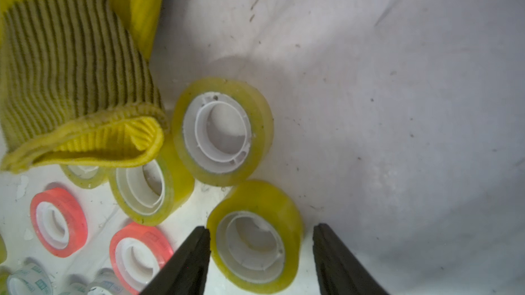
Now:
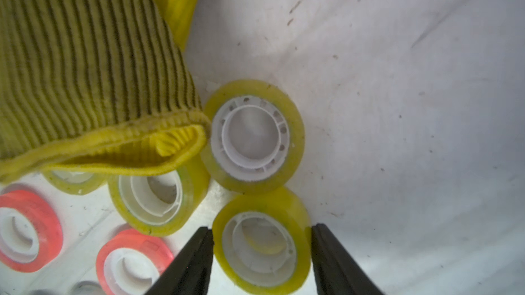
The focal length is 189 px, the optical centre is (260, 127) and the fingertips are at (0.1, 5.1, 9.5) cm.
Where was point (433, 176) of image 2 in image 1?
[418, 162]
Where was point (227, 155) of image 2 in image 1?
[201, 151]
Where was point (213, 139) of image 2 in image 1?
[186, 135]
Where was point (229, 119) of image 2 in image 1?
[201, 116]
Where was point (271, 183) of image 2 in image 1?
[239, 174]
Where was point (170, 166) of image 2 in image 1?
[144, 159]
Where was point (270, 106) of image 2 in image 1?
[232, 100]
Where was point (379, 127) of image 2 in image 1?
[351, 113]
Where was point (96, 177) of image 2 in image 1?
[99, 173]
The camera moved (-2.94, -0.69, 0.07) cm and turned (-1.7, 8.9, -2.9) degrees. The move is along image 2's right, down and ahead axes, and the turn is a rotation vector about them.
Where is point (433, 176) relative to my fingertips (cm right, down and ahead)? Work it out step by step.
Match in image 1: (418, 162)
Lens distortion: small
Corrected for the turn = (418, 162) rotated by (1.7, -8.9, 2.9) degrees = (371, 159)
Shift in x = 371 − 433 = -62 px
Pixels from centre = 371 − 260 = 111 px
Depth = (focal length × move right − pixels from centre × move ahead) ÷ shift = (189 × (-2.94) − 111 × 0.07) ÷ (-62) = (-555.66 − 7.77) ÷ (-62) = -563.43 ÷ (-62) = 9.1 cm
Right of the camera ≈ 8.4 cm
Down from the camera ≈ 2.2 cm
Offset = (right, down, depth) − fingertips = (8.4, 2.2, 9.1) − (0.1, 5.1, 9.5) = (8.3, -2.9, -0.4) cm
Between the fingers? no
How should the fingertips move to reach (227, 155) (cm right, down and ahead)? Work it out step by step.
Match in image 1: (201, 151)
Lens distortion: small
Corrected for the turn = (201, 151) rotated by (1.7, -8.9, 2.9) degrees = (166, 143)
Shift in x = 166 − 227 = -61 px
Pixels from centre = 166 − 260 = -94 px
Depth = (focal length × move right − pixels from centre × move ahead) ÷ shift = (189 × (-2.94) − (-94) × 0.07) ÷ (-61) = (-555.66 − (-6.58)) ÷ (-61) = -549.08 ÷ (-61) = 9.0 cm
Right of the camera = (x − centre x) × depth ÷ focal length = (227 − 260) × 9.0 ÷ 189 = -1.6 cm
Down from the camera = (y − centre y) × depth ÷ focal length = (155 − 127) × 9.0 ÷ 189 = 1.3 cm
Offset = (right, down, depth) − fingertips = (-1.6, 1.3, 9.0) − (0.1, 5.1, 9.5) = (-1.7, -3.8, -0.5) cm
Between the fingers? no
